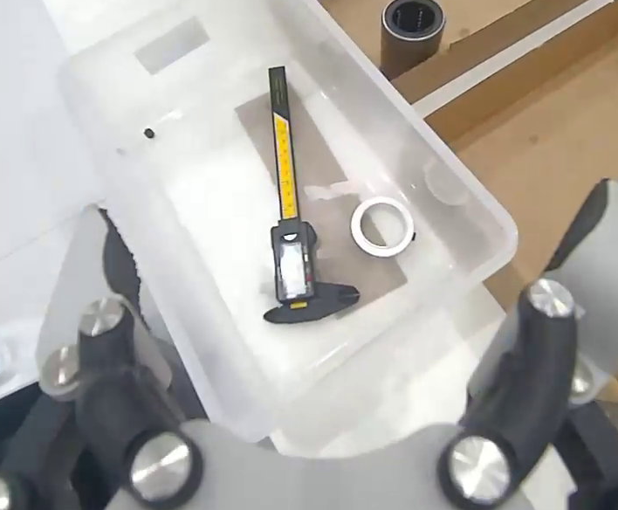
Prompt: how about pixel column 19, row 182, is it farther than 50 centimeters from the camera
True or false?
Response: true

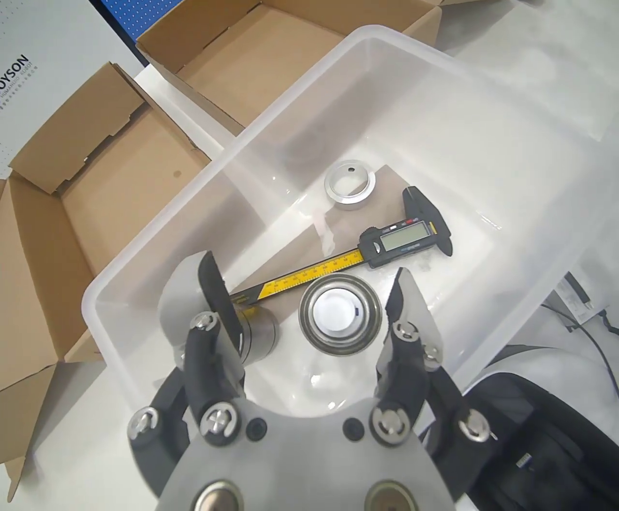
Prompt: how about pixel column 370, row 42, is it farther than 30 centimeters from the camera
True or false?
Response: false

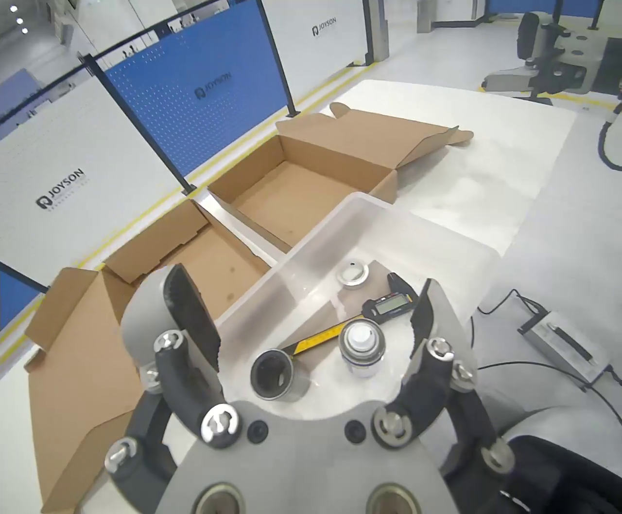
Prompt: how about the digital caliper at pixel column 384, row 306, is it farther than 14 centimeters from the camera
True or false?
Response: true

